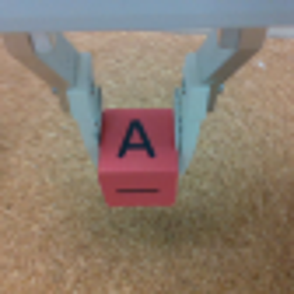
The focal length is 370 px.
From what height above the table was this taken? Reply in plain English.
The camera is 23.7 centimeters above the table.

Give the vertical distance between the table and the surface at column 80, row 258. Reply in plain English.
Measured up from the table, the surface at column 80, row 258 is at 0.0 centimeters.

